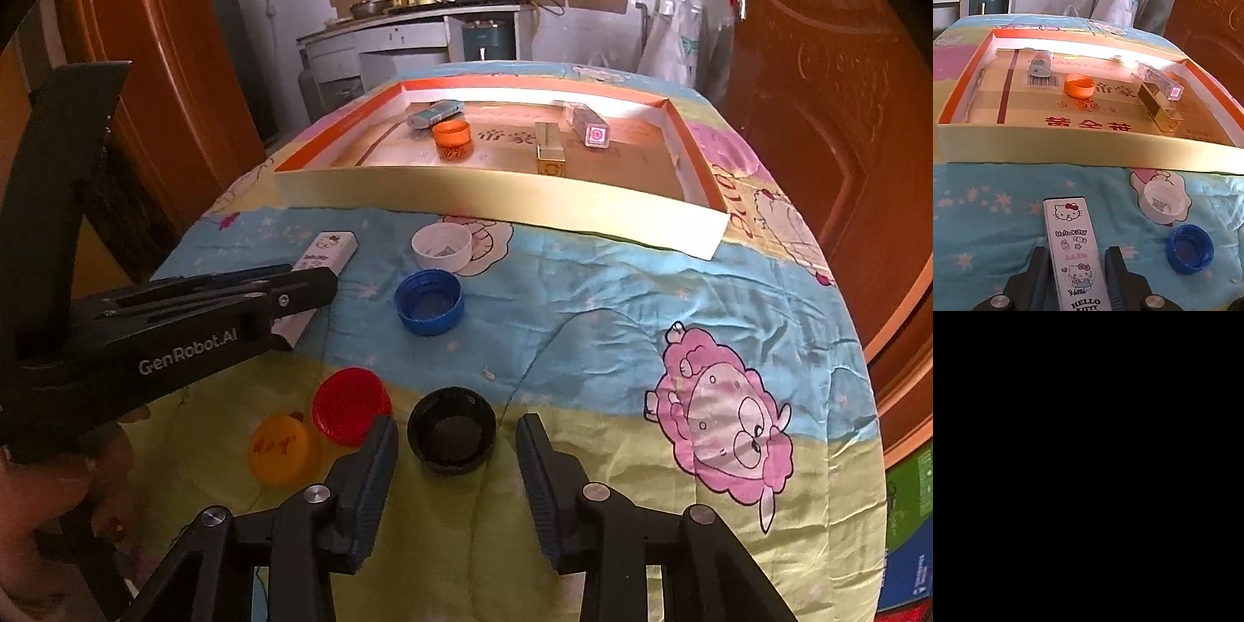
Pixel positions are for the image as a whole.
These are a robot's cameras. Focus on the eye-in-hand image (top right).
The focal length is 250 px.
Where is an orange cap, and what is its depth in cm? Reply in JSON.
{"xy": [1079, 85], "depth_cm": 23.1}
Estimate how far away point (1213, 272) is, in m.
0.140
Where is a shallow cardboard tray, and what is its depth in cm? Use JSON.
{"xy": [1081, 146], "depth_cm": 16.2}
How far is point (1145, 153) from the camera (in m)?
0.174
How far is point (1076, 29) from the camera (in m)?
0.422
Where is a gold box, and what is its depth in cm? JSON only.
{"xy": [1162, 105], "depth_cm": 22.2}
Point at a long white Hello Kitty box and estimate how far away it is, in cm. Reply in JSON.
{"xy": [1071, 227], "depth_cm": 13.1}
